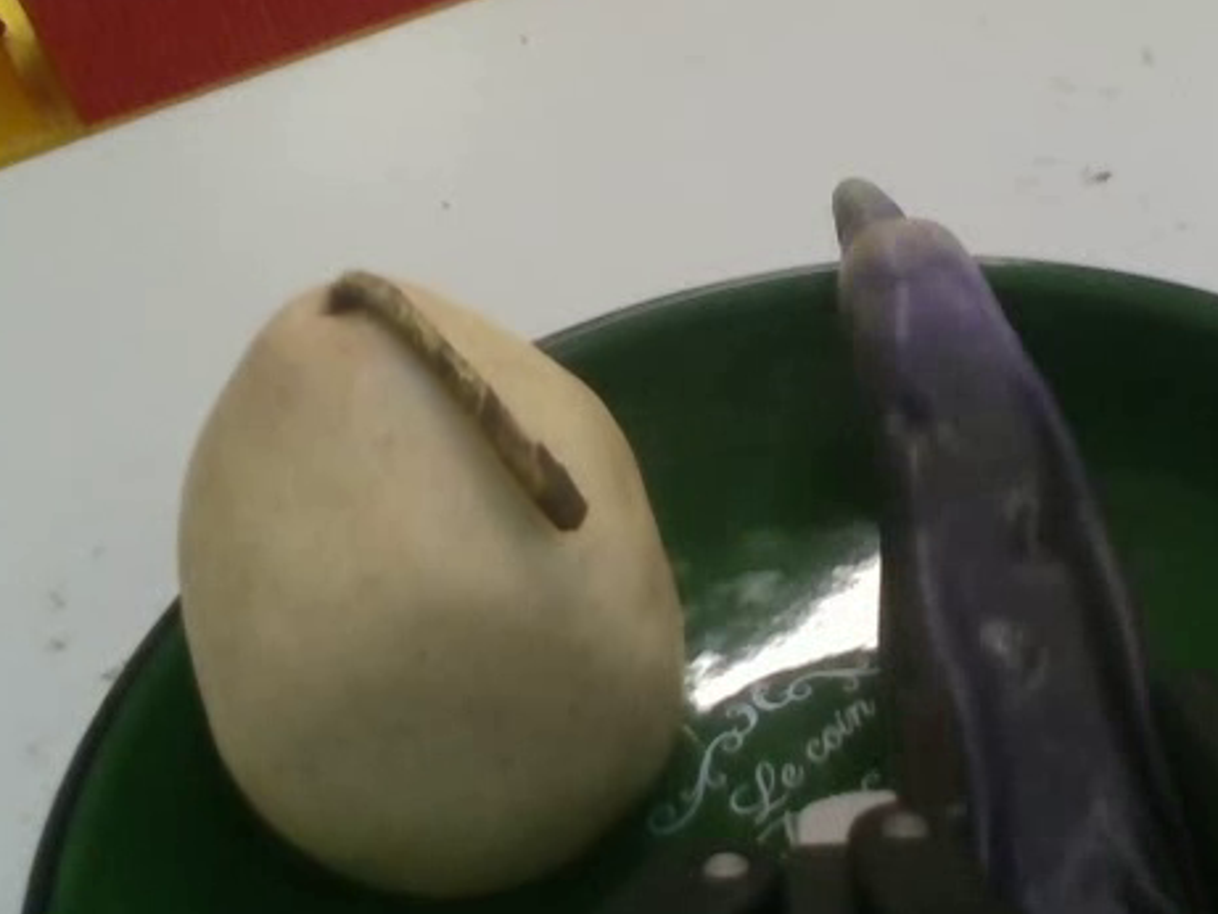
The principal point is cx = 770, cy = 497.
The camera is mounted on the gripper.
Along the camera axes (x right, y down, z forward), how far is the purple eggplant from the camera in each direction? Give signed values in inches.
[1.0, 0.7, 7.0]
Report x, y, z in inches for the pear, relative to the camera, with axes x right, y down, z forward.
[-1.7, 0.5, 7.8]
